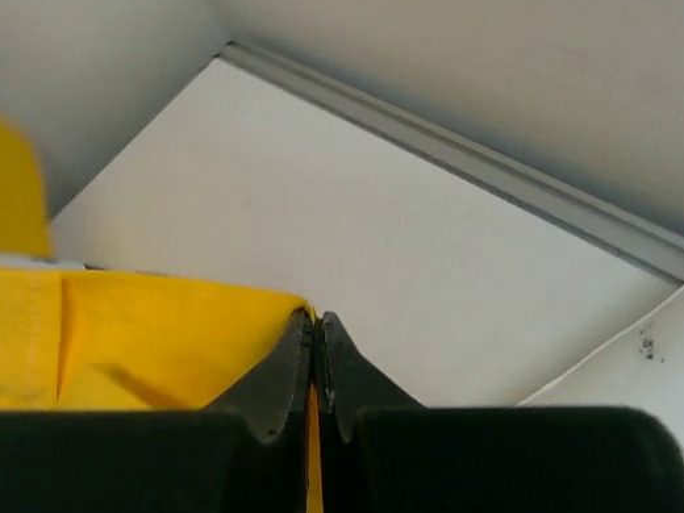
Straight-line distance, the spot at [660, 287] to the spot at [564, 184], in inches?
Approx. 5.5in.
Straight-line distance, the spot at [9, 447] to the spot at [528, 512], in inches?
Approx. 1.3in.
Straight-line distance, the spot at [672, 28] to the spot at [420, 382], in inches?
Approx. 13.2in.
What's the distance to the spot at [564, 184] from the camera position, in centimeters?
Approx. 55.0cm.
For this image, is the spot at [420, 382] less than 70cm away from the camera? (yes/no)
Yes.
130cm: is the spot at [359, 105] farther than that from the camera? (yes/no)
No.
